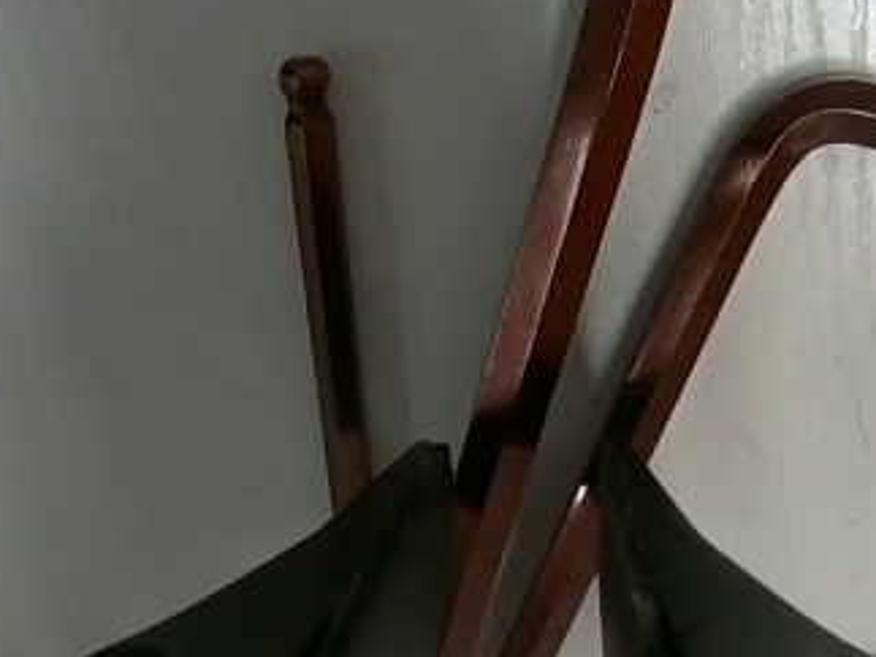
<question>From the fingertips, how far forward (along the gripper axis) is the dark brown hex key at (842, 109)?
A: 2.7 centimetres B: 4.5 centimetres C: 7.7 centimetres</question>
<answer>A: 2.7 centimetres</answer>
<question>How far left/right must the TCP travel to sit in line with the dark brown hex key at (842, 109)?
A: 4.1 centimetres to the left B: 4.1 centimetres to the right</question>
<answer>B: 4.1 centimetres to the right</answer>
